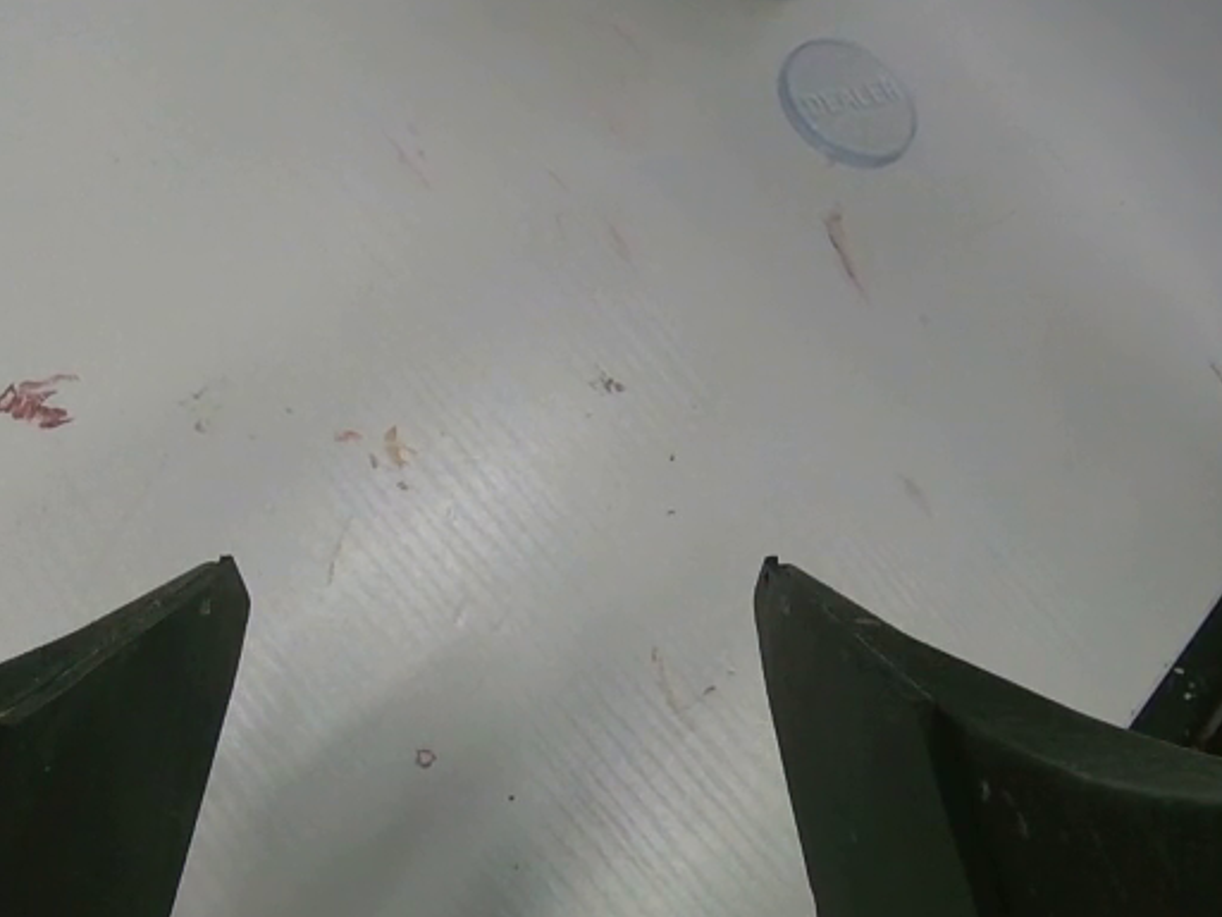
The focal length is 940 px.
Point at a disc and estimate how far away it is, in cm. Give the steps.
Location: (848, 101)
Edges: (794, 50), (900, 157)
Size in the image = √((900 - 794)² + (157 - 50)²) = 151 px
Real size ≈ 5.2 cm
Distance = focal length × real size / size in the image = 940 × 5.2 / 151 = 32.4 cm
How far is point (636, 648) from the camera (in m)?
0.224
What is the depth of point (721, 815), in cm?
21.5
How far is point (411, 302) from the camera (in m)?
0.243
